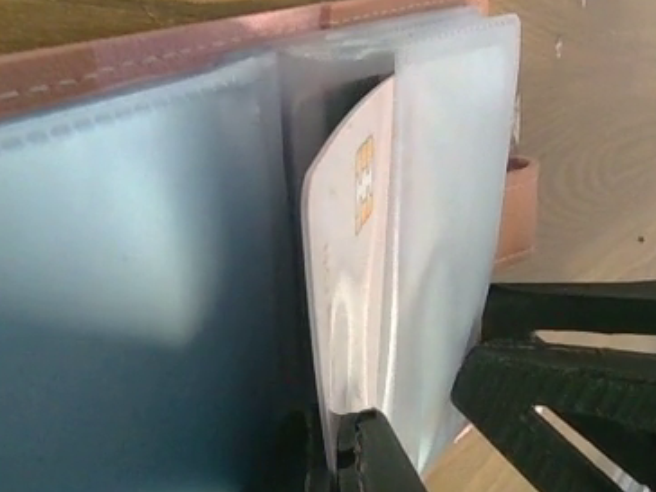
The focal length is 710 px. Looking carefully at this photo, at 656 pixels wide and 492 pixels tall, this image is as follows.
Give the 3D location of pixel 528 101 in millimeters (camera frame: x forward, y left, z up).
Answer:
(186, -54, 39)

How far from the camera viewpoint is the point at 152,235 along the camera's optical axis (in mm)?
79

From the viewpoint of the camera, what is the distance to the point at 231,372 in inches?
3.75

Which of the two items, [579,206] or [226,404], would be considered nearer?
[226,404]

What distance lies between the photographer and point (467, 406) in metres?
0.148

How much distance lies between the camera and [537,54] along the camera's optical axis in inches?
7.36

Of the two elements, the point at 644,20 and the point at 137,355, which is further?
the point at 644,20

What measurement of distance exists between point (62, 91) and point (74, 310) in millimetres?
22

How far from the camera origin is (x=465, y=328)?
147 mm

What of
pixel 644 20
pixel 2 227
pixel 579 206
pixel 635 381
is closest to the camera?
pixel 2 227

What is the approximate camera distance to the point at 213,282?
0.089m

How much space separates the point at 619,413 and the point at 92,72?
110 mm

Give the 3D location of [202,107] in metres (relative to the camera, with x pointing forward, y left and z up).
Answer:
(0.081, 0.014, 0.016)

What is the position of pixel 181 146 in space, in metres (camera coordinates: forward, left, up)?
(0.079, 0.017, 0.011)

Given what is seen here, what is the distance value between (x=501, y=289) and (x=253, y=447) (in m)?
0.087

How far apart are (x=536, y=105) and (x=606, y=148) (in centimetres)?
9.4

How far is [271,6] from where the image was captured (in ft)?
0.307

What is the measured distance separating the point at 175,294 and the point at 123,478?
0.022 m

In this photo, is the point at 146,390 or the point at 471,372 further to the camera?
the point at 471,372

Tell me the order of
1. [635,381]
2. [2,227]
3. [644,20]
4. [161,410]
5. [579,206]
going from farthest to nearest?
[644,20]
[579,206]
[635,381]
[161,410]
[2,227]

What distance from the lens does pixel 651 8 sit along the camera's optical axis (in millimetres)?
301

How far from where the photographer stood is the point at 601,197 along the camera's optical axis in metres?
0.276

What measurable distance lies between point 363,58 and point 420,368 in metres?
0.059
